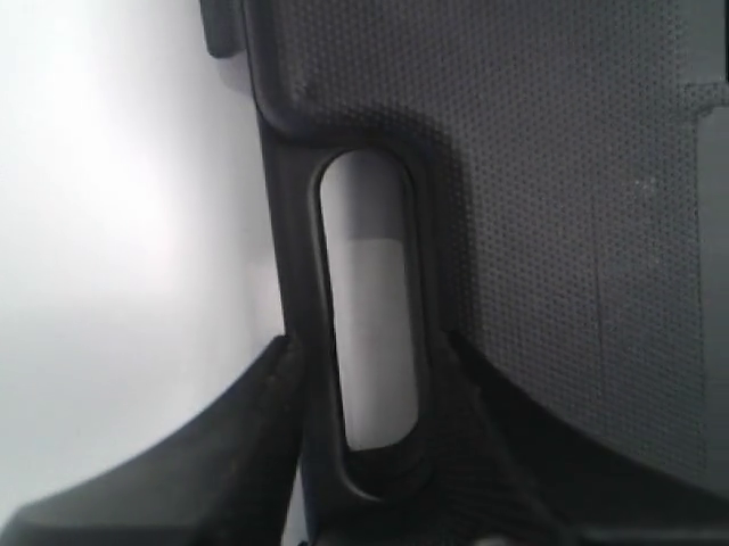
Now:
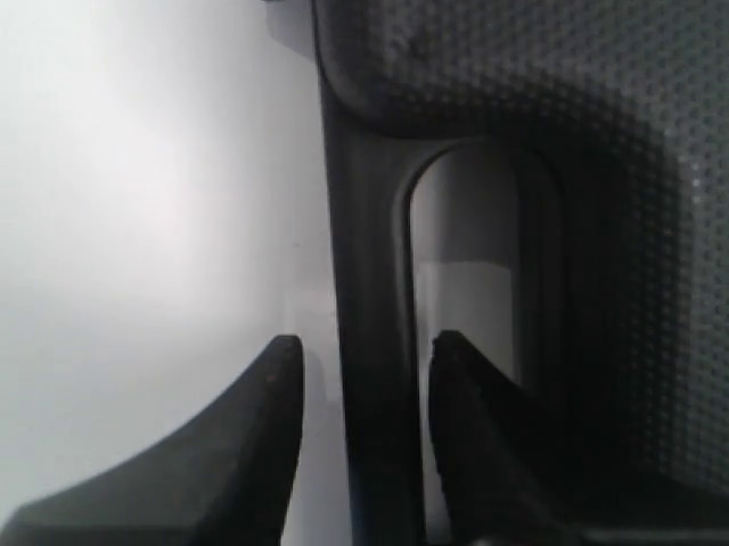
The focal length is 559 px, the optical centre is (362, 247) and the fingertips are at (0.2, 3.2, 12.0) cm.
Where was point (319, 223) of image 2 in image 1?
[262, 215]
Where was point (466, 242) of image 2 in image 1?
[369, 222]
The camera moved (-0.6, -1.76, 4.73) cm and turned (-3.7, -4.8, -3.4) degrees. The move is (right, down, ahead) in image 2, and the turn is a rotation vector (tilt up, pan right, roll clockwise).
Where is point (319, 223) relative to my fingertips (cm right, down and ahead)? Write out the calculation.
In image 1: (262, 215)
Lens distortion: small
Without the rotation = (262, 215) rotated by (3.7, 4.8, 3.4) degrees = (312, 175)
Shift in y = 175 − 223 = -48 px
Pixels from centre = 175 − 247 = -72 px
Depth = (focal length × move down − pixels from centre × move ahead) ÷ shift = (559 × (-1.76) − (-72) × 4.73) ÷ (-48) = (-983.84 − (-340.56)) ÷ (-48) = -643.28 ÷ (-48) = 13.4 cm
Right of the camera = (x − centre x) × depth ÷ focal length = (319 − 362) × 13.4 ÷ 559 = -1.0 cm
Down from the camera = (y − centre y) × depth ÷ focal length = (223 − 247) × 13.4 ÷ 559 = -0.6 cm
Offset = (right, down, depth) − fingertips = (-1.0, -0.6, 13.4) − (0.2, 3.2, 12.0) = (-1.2, -3.8, 1.4) cm
Between the fingers? no
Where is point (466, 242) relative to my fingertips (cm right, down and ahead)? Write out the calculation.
In image 1: (369, 222)
Lens distortion: small
Without the rotation = (369, 222) rotated by (3.7, 4.8, 3.4) degrees = (419, 187)
Shift in y = 187 − 242 = -55 px
Pixels from centre = 187 − 247 = -60 px
Depth = (focal length × move down − pixels from centre × move ahead) ÷ shift = (559 × (-1.76) − (-60) × 4.73) ÷ (-55) = (-983.84 − (-283.8)) ÷ (-55) = -700.04 ÷ (-55) = 12.7 cm
Right of the camera = (x − centre x) × depth ÷ focal length = (466 − 362) × 12.7 ÷ 559 = 2.4 cm
Down from the camera = (y − centre y) × depth ÷ focal length = (242 − 247) × 12.7 ÷ 559 = -0.1 cm
Offset = (right, down, depth) − fingertips = (2.4, -0.1, 12.7) − (0.2, 3.2, 12.0) = (2.2, -3.3, 0.7) cm
Between the fingers? no
